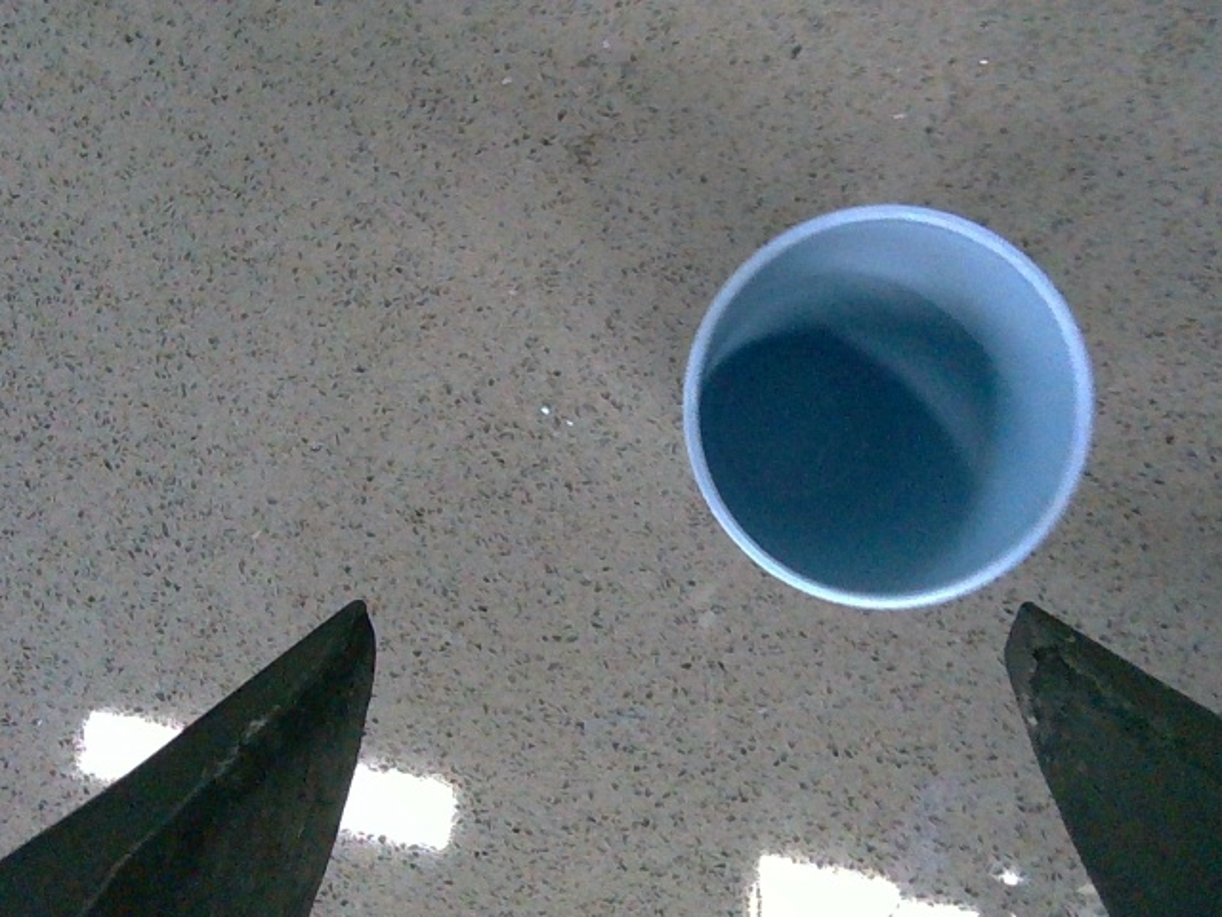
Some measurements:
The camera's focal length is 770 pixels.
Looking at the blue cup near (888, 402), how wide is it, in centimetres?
7.6 centimetres
